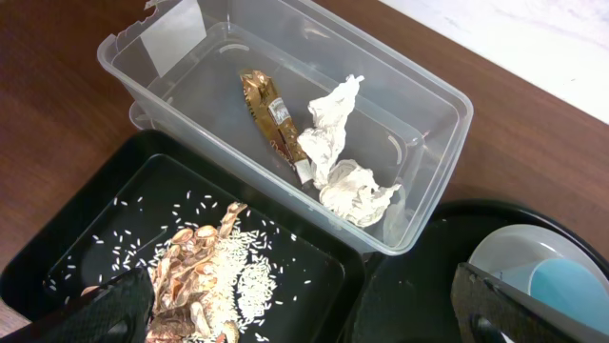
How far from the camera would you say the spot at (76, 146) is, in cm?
The spot at (76, 146) sits about 33.7 cm away.
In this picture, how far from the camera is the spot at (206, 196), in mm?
It's 333 mm away.
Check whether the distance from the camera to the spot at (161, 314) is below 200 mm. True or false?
False.
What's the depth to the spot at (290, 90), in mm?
The camera is 404 mm from the spot at (290, 90).
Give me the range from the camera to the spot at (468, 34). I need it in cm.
Roughly 47.3 cm from the viewpoint.
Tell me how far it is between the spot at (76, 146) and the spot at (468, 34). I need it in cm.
55.4 cm
